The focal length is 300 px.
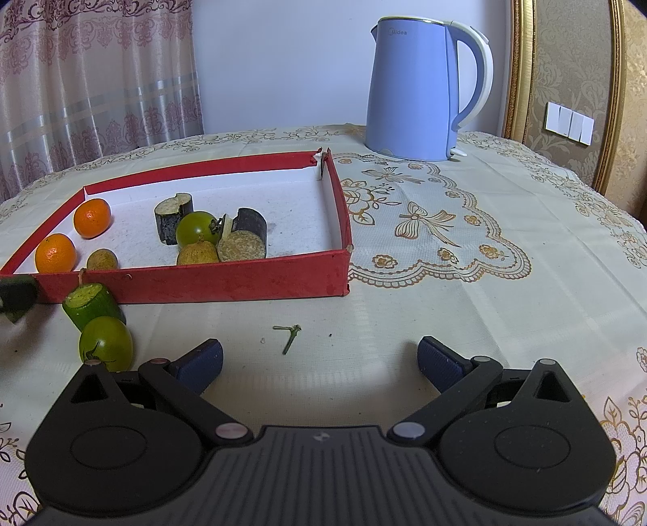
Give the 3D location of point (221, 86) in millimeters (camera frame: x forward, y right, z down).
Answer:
(1074, -425, -782)

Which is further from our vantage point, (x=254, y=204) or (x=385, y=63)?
(x=385, y=63)

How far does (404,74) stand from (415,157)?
0.131 meters

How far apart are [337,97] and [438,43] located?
29.14 inches

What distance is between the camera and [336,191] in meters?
0.246

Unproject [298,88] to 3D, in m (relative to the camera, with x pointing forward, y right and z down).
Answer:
(1.003, -0.086, -0.687)

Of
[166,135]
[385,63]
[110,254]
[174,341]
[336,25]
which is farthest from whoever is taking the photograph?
[166,135]

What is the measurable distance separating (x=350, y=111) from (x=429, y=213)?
2.947 feet

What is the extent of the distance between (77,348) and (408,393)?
0.674 ft

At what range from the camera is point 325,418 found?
127 millimetres

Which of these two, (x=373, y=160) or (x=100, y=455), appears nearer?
(x=100, y=455)

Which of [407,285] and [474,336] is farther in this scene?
[407,285]

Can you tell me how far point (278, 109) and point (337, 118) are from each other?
245 mm

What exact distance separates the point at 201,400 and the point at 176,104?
55.86 inches

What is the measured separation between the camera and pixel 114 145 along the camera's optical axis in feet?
2.745

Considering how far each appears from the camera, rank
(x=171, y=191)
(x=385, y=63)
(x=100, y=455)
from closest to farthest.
1. (x=100, y=455)
2. (x=171, y=191)
3. (x=385, y=63)

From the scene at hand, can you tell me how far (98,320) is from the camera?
13.2cm

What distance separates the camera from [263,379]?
0.473 ft

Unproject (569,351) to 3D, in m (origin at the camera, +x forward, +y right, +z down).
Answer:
(0.143, 0.162, 0.054)

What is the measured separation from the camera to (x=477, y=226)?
0.865 feet

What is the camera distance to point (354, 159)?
1.352 ft

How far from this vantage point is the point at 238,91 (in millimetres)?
1072

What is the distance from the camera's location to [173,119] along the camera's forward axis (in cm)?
110.9
